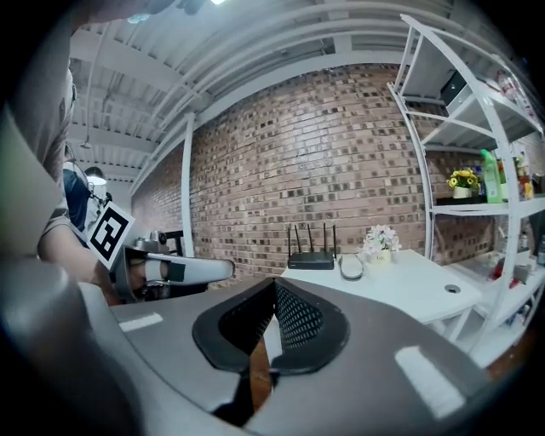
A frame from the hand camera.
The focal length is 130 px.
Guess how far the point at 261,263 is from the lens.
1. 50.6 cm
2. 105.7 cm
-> 2
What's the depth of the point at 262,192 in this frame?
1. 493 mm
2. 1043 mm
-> 2
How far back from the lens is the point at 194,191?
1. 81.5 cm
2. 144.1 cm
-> 2
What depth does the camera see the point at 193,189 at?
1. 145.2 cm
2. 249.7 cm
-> 1
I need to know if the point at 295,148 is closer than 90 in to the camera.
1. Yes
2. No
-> 1
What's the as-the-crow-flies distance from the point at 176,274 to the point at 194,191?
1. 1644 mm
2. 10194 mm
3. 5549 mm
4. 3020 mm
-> 1
